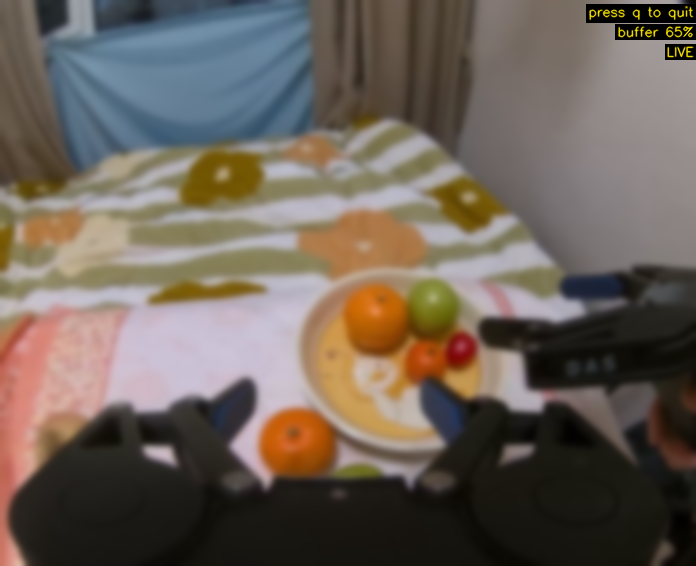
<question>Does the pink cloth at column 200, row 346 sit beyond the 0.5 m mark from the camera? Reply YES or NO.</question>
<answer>NO.</answer>
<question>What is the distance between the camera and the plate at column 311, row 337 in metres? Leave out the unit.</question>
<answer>0.315</answer>
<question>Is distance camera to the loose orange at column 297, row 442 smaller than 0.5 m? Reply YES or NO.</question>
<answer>YES.</answer>
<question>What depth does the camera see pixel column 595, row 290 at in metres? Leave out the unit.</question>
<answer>0.199</answer>
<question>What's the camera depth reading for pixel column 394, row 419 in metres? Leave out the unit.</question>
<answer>0.271</answer>
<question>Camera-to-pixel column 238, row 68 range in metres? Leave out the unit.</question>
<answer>1.141</answer>
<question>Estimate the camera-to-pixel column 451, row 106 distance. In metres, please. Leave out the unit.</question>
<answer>1.240</answer>
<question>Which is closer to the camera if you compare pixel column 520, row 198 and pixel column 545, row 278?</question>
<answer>pixel column 545, row 278</answer>
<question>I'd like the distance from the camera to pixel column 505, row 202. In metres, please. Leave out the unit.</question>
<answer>1.154</answer>
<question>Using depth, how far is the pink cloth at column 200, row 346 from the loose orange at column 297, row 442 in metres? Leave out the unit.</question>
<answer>0.161</answer>
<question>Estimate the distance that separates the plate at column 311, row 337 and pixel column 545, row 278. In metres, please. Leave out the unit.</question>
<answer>0.571</answer>
